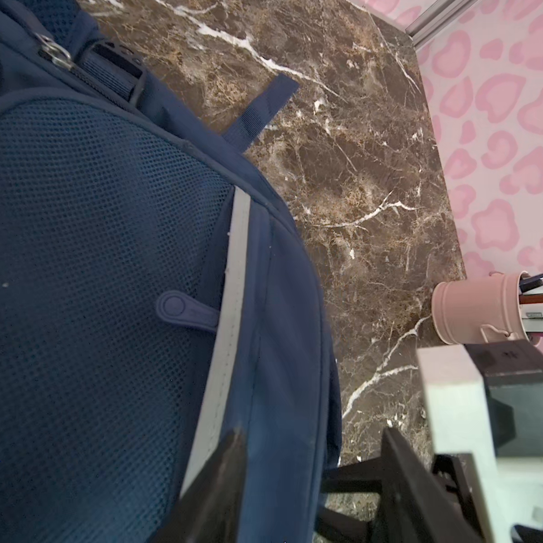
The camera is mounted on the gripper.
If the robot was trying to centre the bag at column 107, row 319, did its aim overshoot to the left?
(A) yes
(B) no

B

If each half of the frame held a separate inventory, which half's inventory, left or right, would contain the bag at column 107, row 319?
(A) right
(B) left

B

